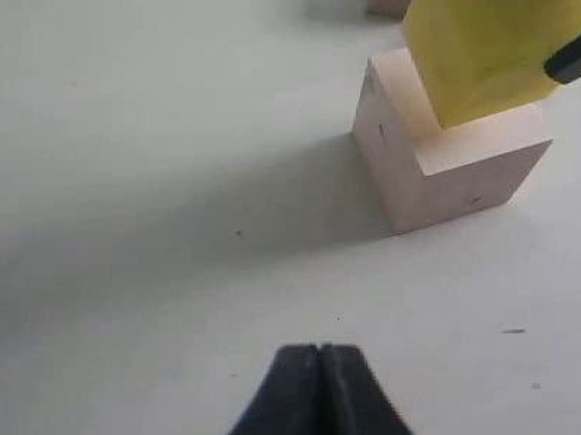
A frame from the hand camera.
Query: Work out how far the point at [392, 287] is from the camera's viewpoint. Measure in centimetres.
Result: Around 42.1 cm.
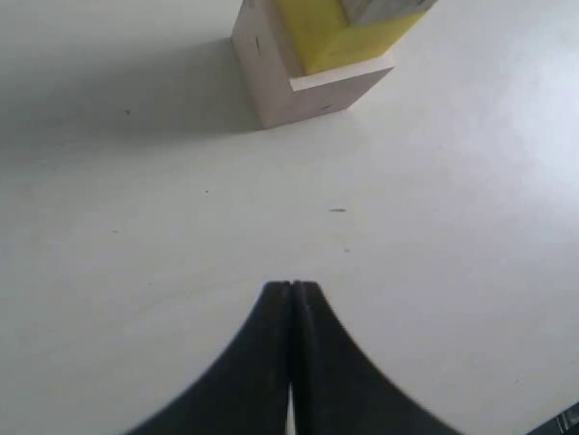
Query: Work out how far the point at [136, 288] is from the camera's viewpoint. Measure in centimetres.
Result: Around 32.5 cm.
